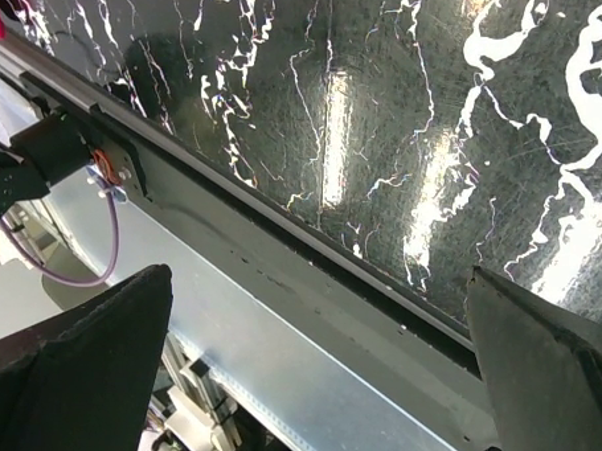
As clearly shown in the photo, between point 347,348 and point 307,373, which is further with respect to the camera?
point 307,373

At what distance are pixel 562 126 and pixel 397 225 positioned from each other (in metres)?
0.123

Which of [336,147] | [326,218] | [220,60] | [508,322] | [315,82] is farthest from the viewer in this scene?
[326,218]

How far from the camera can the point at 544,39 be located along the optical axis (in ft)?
0.582

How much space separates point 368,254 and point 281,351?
26.9cm

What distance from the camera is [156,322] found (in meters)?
0.139

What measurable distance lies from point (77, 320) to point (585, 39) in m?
0.175

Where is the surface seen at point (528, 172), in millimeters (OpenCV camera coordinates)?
(98, -23, 218)

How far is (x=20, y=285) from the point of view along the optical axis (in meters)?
2.379

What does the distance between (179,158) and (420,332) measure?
0.815ft

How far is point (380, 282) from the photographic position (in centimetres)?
35.6

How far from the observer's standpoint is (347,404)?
1.775 ft

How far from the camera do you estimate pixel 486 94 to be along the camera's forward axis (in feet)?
0.683

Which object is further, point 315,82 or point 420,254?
point 420,254

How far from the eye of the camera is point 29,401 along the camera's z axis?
0.080 metres

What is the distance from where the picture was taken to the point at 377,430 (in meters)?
0.528

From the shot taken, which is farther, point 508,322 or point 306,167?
point 306,167

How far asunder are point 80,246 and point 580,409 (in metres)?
1.047

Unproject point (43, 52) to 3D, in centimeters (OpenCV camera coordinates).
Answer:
(-25.7, -17.3, 51.6)

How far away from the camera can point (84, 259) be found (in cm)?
108.2

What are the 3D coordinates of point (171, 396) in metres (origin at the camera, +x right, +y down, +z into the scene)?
(-0.276, 0.364, 1.126)

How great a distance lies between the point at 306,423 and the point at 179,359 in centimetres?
37.6

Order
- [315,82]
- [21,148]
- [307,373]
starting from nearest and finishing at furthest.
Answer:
[315,82] → [21,148] → [307,373]
